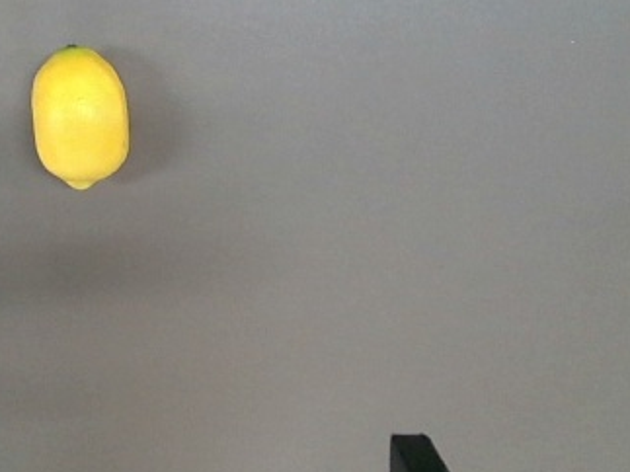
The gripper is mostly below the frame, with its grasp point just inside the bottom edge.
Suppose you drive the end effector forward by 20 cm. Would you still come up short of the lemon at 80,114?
yep
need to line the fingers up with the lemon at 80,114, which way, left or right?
For the lemon at 80,114, it's left.
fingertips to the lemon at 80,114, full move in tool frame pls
It's 7.0 cm left, 6.2 cm up and 30.8 cm forward.
